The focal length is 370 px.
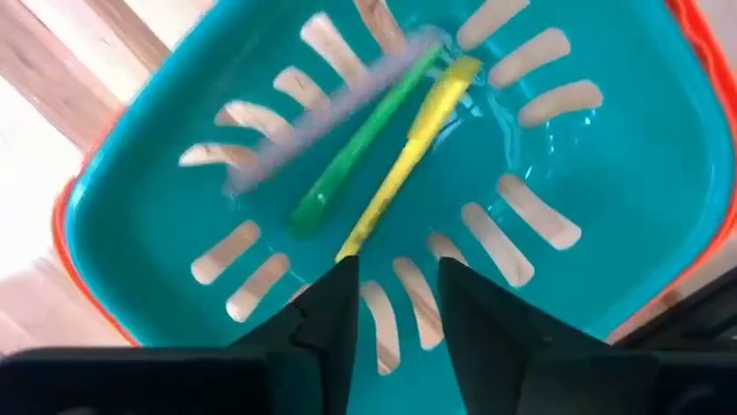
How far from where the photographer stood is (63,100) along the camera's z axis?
223mm

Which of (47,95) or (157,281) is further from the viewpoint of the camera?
(47,95)

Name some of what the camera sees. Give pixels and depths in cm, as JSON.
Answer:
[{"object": "yellow pen", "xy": [403, 156], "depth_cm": 20.6}, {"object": "green pen", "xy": [366, 138], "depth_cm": 20.2}]

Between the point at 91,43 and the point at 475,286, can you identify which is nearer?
the point at 475,286

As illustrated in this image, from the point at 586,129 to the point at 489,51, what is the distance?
0.214 feet

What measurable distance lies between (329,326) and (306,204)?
0.15m

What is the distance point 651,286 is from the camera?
0.14m

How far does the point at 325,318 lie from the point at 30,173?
0.27 metres

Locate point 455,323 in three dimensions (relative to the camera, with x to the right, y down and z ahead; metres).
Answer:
(0.020, 0.027, 0.091)

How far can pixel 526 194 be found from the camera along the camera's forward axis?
21.4 centimetres

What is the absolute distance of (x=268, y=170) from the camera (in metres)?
0.20

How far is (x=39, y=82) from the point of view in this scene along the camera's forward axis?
0.727 feet

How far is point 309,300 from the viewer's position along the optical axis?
77 millimetres

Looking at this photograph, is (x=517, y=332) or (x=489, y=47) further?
(x=489, y=47)

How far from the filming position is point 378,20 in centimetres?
19.9

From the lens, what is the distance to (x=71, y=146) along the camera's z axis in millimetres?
230

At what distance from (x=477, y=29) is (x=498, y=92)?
0.04 metres

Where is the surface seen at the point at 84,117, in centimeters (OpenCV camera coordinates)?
(-17.5, -5.7, 22.5)
